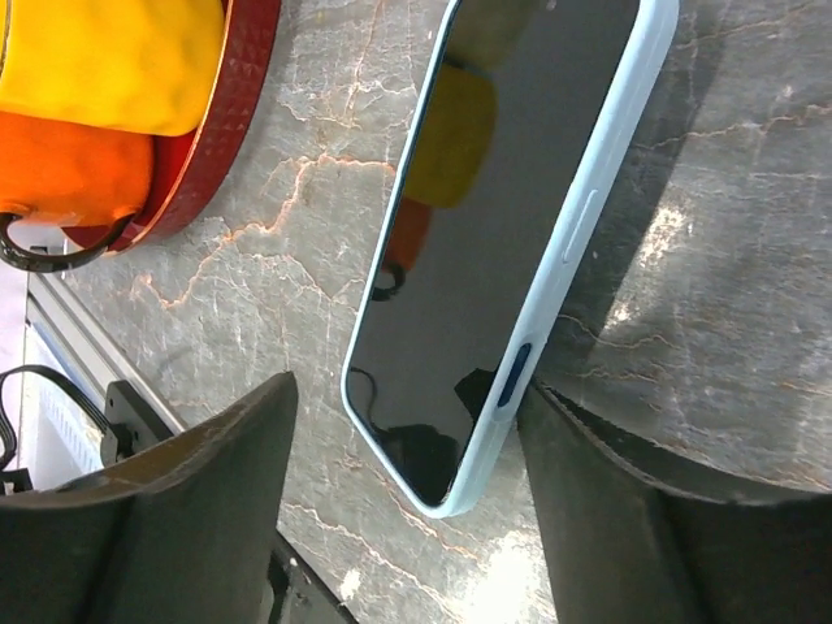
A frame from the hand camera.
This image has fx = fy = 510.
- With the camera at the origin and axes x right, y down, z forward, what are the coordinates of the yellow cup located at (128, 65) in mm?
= [-118, -102, 207]
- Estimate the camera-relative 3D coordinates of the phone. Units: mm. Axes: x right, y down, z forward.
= [29, -51, 118]
